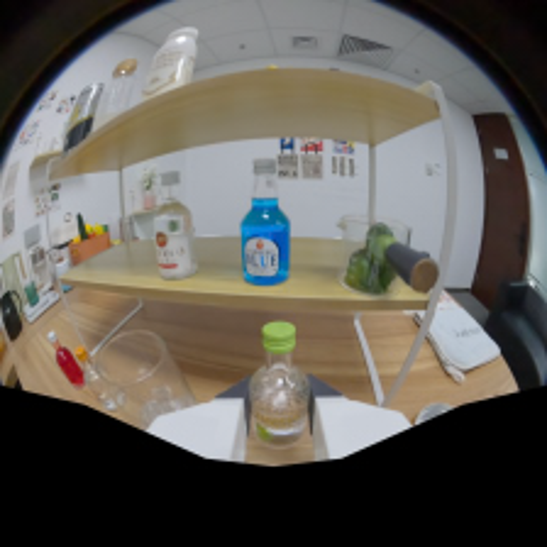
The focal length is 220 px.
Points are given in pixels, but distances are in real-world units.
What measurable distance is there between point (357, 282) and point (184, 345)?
0.296 meters

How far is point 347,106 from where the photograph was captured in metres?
0.134

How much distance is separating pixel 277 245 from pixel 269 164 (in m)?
0.062

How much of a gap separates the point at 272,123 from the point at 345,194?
178.7 centimetres

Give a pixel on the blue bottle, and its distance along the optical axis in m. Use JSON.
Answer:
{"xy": [264, 242], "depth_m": 0.155}

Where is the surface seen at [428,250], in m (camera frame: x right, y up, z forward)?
(1.669, 0.268, 1.843)

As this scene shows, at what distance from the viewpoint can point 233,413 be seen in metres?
0.077

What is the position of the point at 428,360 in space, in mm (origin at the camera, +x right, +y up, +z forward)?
(256, -141, 261)

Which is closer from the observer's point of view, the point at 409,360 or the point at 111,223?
the point at 409,360

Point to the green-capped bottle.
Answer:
(279, 389)

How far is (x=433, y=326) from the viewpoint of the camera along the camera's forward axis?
310 millimetres

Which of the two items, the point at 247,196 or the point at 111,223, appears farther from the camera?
the point at 247,196

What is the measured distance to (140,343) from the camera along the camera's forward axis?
14.4 centimetres

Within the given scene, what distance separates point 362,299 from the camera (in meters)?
0.149

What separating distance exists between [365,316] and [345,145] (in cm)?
179.4

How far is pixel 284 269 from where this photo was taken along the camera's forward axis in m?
0.170

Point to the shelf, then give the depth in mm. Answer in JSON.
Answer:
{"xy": [306, 274], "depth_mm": 192}

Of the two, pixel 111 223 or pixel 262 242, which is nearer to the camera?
pixel 262 242

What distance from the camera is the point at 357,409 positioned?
7.4 centimetres

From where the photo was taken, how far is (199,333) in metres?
0.358
